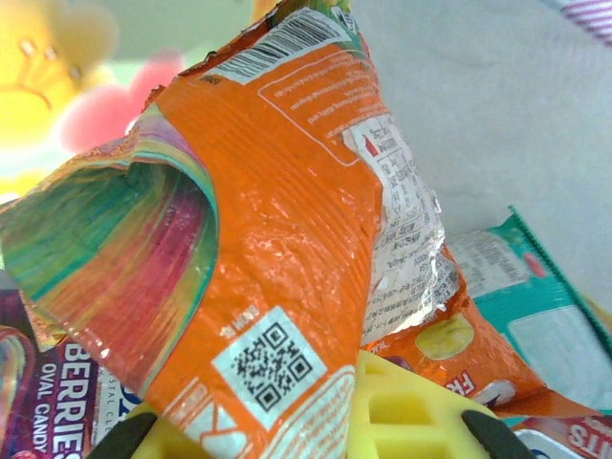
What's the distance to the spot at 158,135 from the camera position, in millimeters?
I'd say 66 mm.
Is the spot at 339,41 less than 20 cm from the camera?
yes
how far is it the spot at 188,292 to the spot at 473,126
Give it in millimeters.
Around 316 mm.
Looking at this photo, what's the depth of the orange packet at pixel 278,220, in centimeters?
It's about 5.9 cm away.
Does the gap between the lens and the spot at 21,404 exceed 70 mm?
yes
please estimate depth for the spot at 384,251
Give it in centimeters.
Maybe 8.5 cm.
